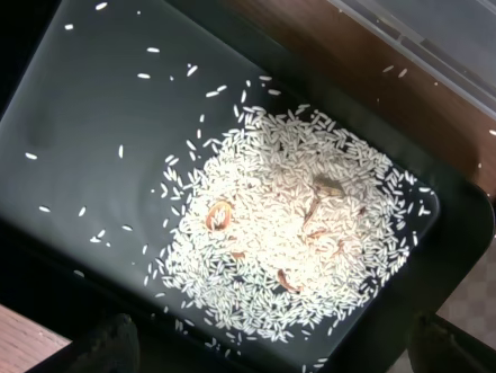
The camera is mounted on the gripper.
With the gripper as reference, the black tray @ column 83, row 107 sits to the left.
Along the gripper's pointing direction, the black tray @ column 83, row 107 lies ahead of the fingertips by 13.7cm.
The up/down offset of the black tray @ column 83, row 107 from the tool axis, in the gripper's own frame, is 3.1cm up.
